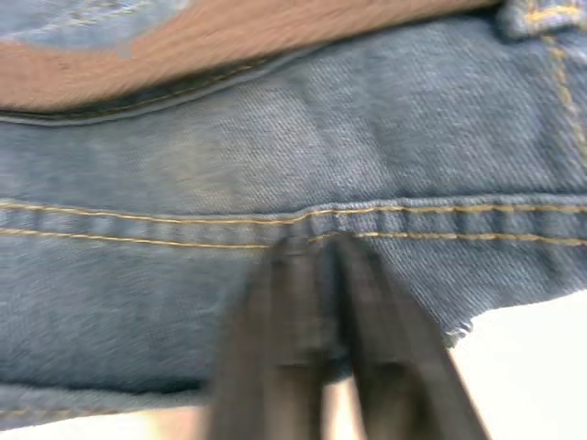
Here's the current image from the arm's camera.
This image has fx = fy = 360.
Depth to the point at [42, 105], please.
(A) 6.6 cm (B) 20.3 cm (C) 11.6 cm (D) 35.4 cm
C
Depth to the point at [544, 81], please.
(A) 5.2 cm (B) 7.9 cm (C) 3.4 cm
B
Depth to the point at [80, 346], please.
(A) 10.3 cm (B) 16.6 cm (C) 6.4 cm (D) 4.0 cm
A
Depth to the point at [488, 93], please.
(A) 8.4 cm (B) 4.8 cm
A
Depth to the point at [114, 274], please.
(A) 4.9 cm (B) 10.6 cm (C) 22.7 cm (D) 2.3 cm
B
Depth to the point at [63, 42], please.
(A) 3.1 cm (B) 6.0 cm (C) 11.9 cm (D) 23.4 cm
C
